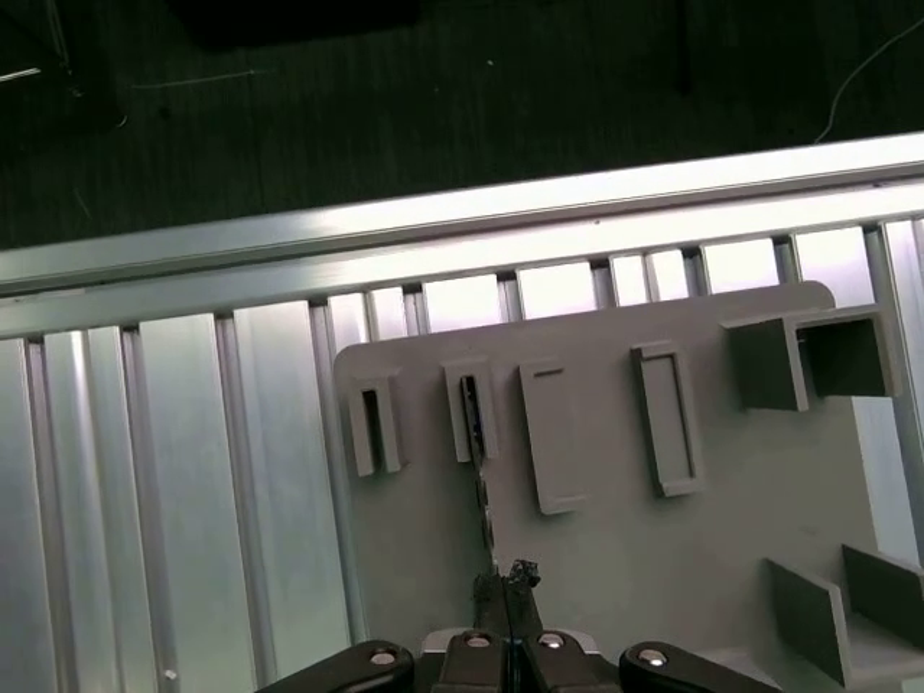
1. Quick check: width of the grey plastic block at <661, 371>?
1.9 cm
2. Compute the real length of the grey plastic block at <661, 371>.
5.9 cm
